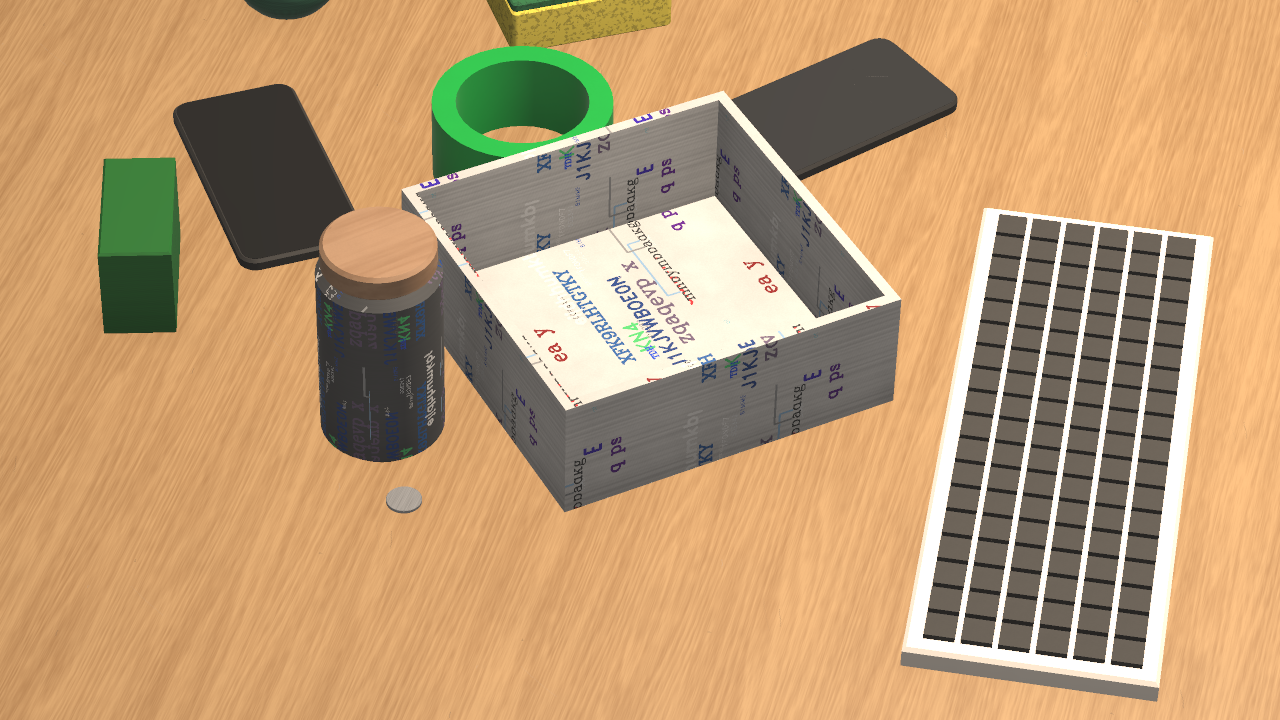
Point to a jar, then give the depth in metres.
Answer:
[380, 334], 2.193 metres

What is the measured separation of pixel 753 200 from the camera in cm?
238.1

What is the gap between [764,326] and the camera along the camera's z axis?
2345mm

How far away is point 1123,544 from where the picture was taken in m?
2.21

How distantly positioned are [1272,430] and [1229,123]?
0.872 ft

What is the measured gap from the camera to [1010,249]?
2.38 m

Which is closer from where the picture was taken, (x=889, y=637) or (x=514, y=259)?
(x=889, y=637)

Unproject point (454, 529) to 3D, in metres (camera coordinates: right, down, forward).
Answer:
(-0.097, 0.088, 2.224)

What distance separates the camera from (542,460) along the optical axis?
7.356 ft

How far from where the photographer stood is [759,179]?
236.4 cm

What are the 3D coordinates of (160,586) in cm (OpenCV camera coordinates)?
(-24.6, 11.6, 218.8)

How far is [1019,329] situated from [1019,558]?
0.589 ft

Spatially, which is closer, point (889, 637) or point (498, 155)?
point (889, 637)

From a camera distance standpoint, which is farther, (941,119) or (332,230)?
(941,119)

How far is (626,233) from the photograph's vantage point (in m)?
2.40

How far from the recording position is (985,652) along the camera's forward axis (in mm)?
2145

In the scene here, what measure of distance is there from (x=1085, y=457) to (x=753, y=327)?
20.8cm

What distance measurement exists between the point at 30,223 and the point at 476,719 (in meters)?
0.46
